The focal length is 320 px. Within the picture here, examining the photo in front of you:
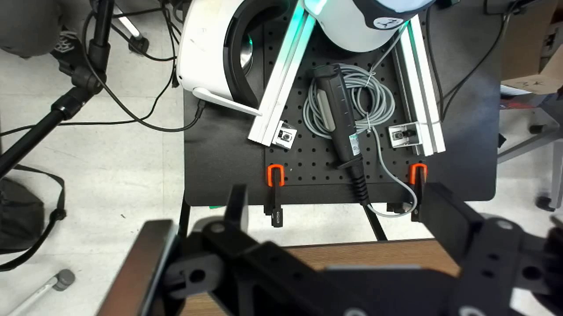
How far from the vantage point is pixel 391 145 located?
613mm

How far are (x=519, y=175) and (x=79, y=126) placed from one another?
1947mm

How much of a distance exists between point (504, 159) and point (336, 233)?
78.8 cm

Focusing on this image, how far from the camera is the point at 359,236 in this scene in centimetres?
142.2

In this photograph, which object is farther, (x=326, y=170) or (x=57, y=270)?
(x=57, y=270)

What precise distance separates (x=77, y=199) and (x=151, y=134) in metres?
0.393

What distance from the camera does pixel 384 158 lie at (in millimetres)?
619

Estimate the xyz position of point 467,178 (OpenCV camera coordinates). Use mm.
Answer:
(374, 40, 652)

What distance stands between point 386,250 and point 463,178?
213 mm

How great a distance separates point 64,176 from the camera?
1.298m

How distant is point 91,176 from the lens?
51.70 inches

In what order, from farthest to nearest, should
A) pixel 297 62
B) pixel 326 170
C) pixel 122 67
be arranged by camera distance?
pixel 122 67, pixel 326 170, pixel 297 62

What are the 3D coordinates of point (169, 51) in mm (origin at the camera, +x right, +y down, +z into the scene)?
(-454, -435, 1296)

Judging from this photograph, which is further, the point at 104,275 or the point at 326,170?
the point at 104,275

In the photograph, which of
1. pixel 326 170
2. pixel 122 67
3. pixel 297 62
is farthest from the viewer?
pixel 122 67

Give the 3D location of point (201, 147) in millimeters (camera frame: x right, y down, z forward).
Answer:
(-146, -21, 584)

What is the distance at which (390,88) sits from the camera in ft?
1.989

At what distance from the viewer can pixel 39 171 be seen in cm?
127.3

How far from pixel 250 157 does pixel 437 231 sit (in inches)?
18.43

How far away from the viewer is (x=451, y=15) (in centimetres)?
62.3

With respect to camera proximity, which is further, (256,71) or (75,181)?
(75,181)

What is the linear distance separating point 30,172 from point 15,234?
27.8cm

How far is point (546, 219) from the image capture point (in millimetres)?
1545
